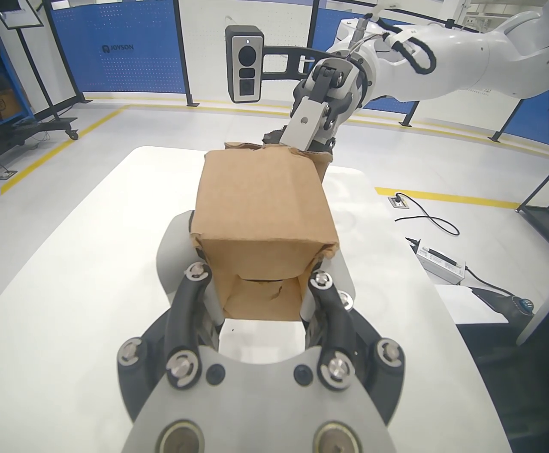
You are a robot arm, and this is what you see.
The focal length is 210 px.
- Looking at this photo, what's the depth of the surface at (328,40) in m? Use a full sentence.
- The surface at (328,40) appears at a camera distance of 2.09 m.
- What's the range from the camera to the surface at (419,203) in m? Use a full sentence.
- The picture puts the surface at (419,203) at a depth of 1.50 m.
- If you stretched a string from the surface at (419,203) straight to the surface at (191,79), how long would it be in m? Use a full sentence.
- Measured point to point, the surface at (419,203) and the surface at (191,79) are 2.80 m apart.
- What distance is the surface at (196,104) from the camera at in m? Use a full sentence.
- The depth of the surface at (196,104) is 2.63 m.
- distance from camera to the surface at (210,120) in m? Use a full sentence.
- The distance between the camera and the surface at (210,120) comes out to 2.33 m.
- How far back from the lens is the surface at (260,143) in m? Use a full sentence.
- The distance between the lens and the surface at (260,143) is 2.01 m.
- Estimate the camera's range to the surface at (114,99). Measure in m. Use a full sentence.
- Along the camera's viewing axis, the surface at (114,99) is 2.63 m out.
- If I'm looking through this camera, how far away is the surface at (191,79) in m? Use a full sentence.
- Seen from the camera, the surface at (191,79) lies at a depth of 2.44 m.
